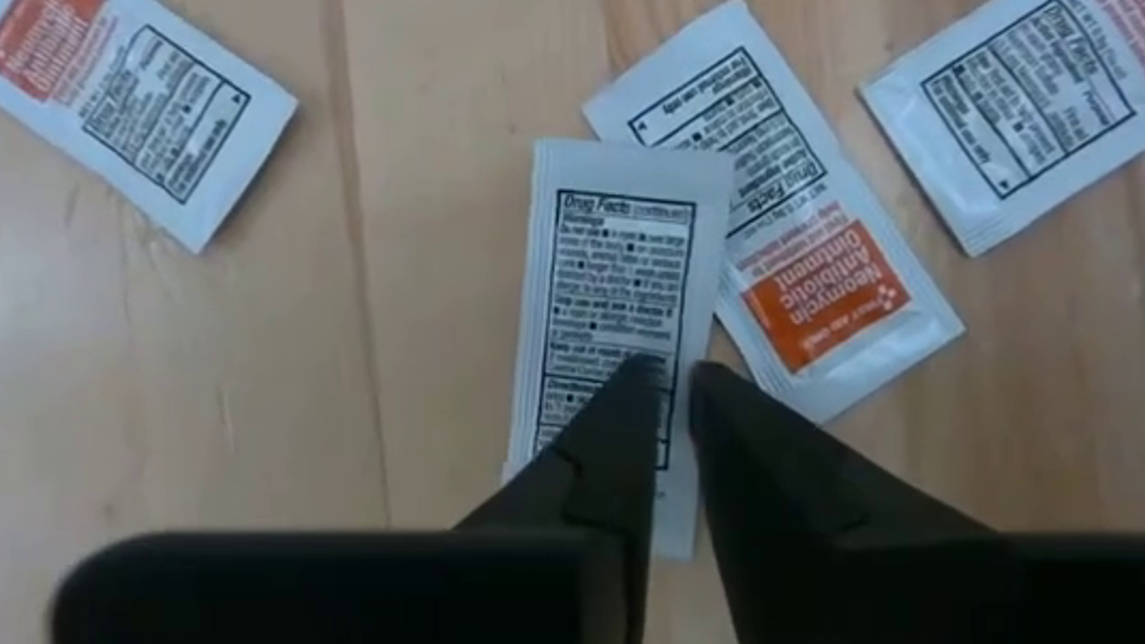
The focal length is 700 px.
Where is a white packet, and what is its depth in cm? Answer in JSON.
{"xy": [835, 311], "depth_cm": 11.0}
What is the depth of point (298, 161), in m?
0.120
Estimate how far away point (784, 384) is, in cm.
11.1
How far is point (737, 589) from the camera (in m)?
0.086
